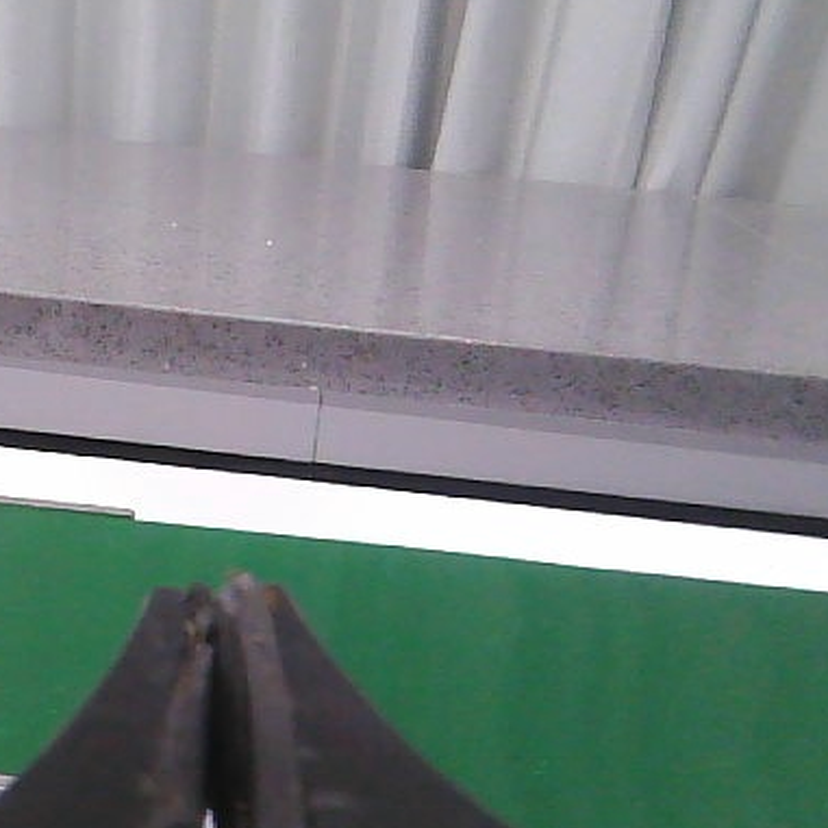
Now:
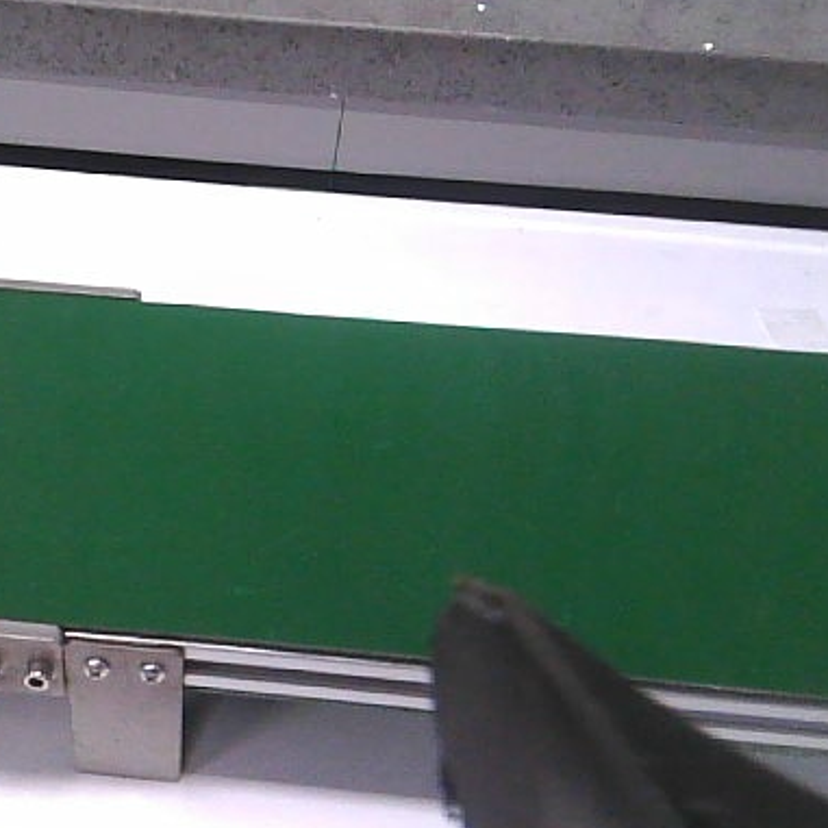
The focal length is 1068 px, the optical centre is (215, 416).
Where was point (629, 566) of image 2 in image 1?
[632, 752]
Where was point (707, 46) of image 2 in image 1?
[646, 355]
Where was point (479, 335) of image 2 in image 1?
[462, 559]
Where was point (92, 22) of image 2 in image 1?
[97, 317]
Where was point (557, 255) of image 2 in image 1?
[529, 538]
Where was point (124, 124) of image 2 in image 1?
[119, 412]
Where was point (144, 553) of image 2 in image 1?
hidden
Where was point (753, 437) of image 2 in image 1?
[739, 652]
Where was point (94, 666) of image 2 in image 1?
out of view
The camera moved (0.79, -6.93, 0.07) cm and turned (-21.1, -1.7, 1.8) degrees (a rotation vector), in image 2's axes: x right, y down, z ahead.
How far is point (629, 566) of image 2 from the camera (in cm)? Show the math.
In image 1: (632, 752)
Lens distortion: small
Corrected for the turn = (632, 752) rotated by (21.1, 1.7, -1.8) degrees = (655, 336)
Disparity in y = 336 - 566 = -230 px
Pixels from centre = 336 - 416 = -80 px
Depth = (focal length * move down - pixels from centre * move ahead) / disparity = (1068 * (-6.93) - (-80) * 0.07) / (-230) = (-7401.24 - (-5.6)) / (-230) = -7395.64 / (-230) = 32.2 cm
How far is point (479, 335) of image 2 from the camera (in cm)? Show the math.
In image 1: (462, 559)
Lens distortion: small
Corrected for the turn = (462, 559) rotated by (21.1, 1.7, -1.8) degrees = (500, 151)
Disparity in y = 151 - 335 = -184 px
Pixels from centre = 151 - 416 = -265 px
Depth = (focal length * move down - pixels from centre * move ahead) / disparity = (1068 * (-6.93) - (-265) * 0.07) / (-184) = (-7401.24 - (-18.55)) / (-184) = -7382.69 / (-184) = 40.1 cm
